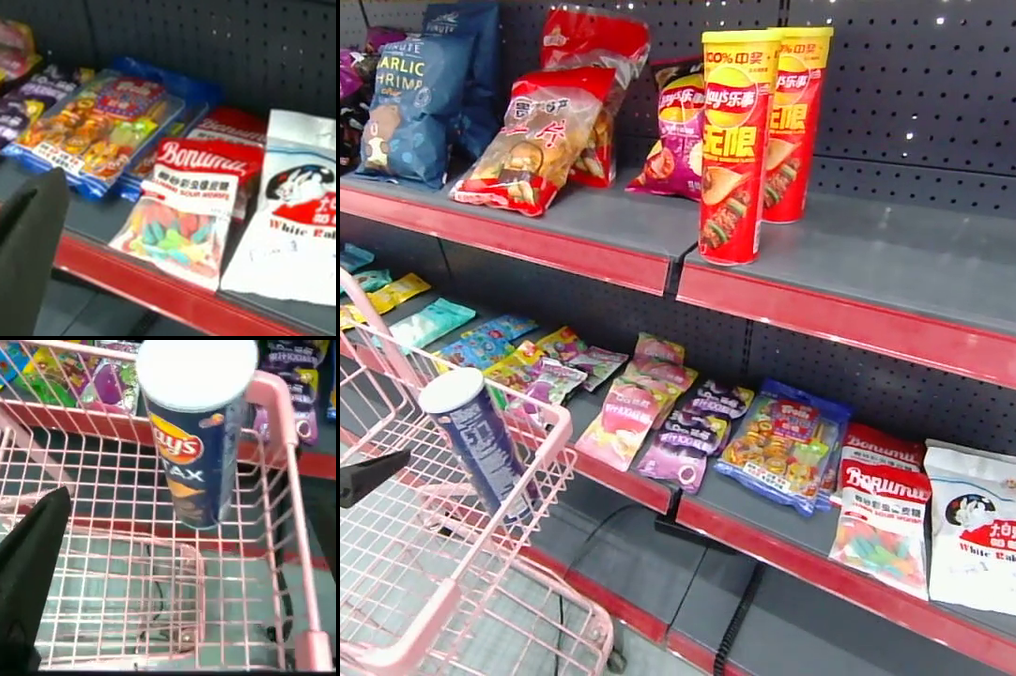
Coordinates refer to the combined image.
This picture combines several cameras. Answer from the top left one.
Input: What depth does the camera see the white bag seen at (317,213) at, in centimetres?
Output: 51.8 centimetres
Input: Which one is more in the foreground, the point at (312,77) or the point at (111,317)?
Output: The point at (312,77)
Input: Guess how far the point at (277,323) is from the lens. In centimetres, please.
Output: 47.8 centimetres
